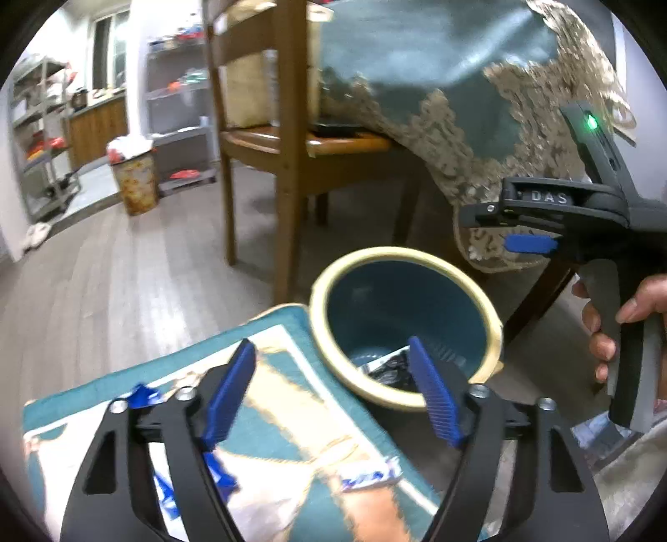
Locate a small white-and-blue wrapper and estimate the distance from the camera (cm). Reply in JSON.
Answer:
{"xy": [366, 475], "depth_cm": 17.9}

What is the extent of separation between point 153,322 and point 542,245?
0.783 meters

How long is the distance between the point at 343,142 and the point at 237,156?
0.218 metres

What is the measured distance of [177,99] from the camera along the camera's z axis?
3.024 feet

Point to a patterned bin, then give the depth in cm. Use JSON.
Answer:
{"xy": [135, 184], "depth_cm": 85.9}

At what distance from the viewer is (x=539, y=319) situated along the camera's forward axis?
664 millimetres

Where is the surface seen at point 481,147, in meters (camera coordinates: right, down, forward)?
(0.208, -0.180, 0.287)

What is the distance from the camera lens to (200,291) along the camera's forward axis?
2.136 ft

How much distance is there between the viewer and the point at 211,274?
708 mm

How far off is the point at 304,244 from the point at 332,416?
0.673m

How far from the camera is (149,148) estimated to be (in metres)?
0.841

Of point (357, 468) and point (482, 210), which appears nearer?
point (482, 210)

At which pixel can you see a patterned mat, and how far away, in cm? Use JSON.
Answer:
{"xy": [292, 420], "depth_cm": 22.7}

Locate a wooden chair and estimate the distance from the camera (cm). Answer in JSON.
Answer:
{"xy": [287, 138], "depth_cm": 31.1}

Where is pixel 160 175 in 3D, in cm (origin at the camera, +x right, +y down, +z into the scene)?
(-92.7, -53.0, 106.2)

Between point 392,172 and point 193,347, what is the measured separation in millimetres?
449

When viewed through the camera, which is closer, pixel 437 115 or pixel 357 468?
pixel 357 468

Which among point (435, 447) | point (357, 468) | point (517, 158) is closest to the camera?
point (357, 468)

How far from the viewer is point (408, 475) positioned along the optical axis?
7.26 inches

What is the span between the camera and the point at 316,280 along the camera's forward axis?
72.8 centimetres

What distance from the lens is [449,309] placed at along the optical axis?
1.313 ft
